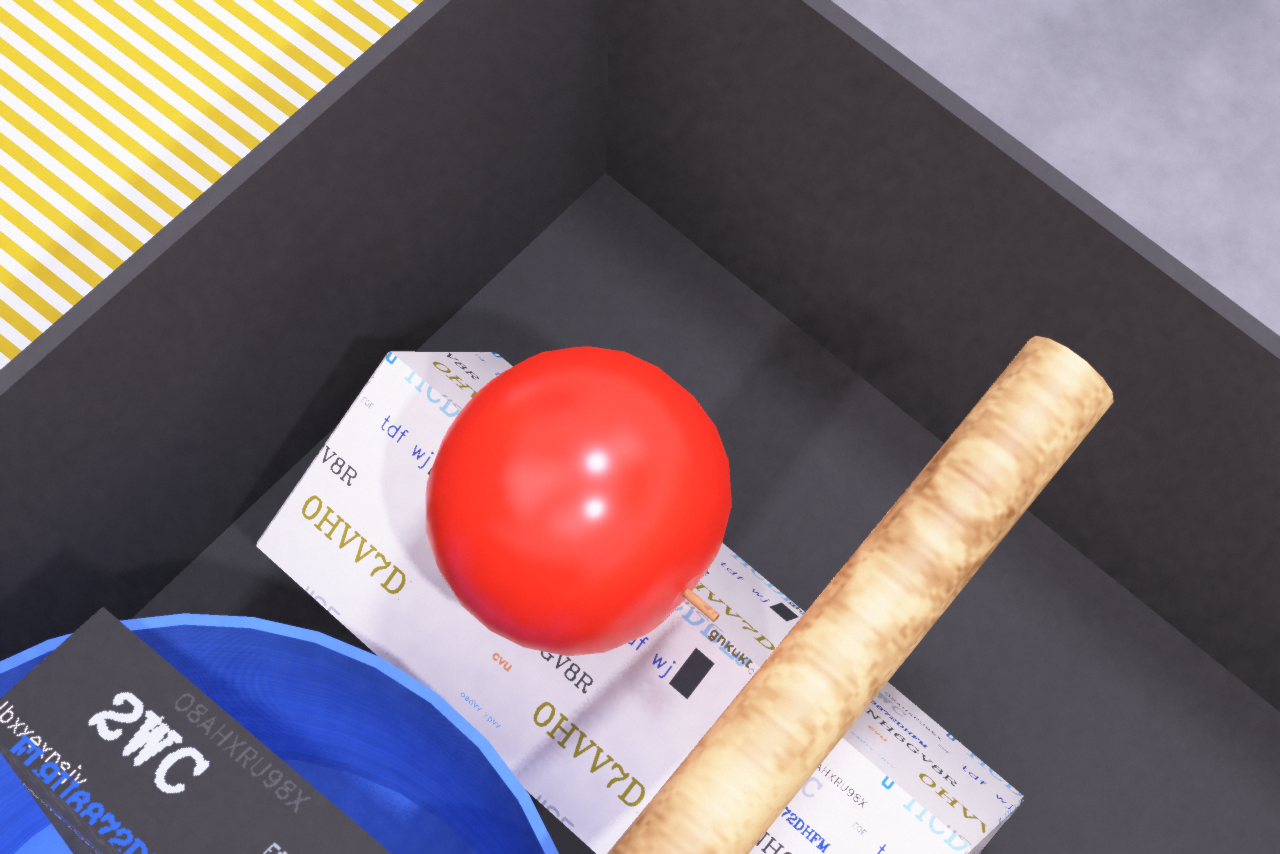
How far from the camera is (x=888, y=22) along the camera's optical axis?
1.907 m

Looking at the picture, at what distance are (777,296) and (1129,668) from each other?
0.163m

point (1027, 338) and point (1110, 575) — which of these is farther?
point (1110, 575)

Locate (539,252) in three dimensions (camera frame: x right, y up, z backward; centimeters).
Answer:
(-3.3, 5.8, -76.1)

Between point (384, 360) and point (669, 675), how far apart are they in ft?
0.389

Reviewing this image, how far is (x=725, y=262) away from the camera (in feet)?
2.484

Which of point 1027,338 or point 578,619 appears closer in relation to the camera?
point 578,619

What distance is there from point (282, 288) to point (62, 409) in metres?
0.080

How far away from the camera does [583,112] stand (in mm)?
724

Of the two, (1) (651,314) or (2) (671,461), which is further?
(1) (651,314)

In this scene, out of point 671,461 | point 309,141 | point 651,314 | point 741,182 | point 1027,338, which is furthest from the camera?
point 651,314

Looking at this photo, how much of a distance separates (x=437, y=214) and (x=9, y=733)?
0.237 meters

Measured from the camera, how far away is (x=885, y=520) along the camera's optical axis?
537 mm

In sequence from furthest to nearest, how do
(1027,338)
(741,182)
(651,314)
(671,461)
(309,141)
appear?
(651,314), (741,182), (1027,338), (309,141), (671,461)

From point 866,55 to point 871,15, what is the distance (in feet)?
4.386

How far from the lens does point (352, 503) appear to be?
641 millimetres

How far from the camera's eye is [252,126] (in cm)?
78.2

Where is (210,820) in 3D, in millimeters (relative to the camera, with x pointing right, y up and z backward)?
(-92, -84, -489)

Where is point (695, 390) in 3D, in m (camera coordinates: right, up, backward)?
(0.018, 0.012, -0.742)

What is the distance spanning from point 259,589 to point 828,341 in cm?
19.8

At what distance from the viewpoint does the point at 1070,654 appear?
0.708 metres

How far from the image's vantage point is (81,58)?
2.595ft

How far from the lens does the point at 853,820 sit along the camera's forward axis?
0.593 m
